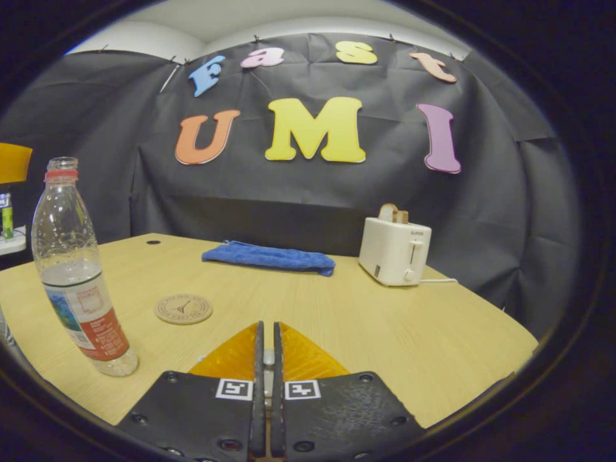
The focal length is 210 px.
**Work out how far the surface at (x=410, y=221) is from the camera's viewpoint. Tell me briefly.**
Around 63.6 cm.

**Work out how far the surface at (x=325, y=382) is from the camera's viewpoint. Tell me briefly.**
Around 6.7 cm.

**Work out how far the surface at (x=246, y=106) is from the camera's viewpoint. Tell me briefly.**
Around 70.6 cm.

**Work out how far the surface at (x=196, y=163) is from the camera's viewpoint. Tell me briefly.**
Around 73.5 cm.

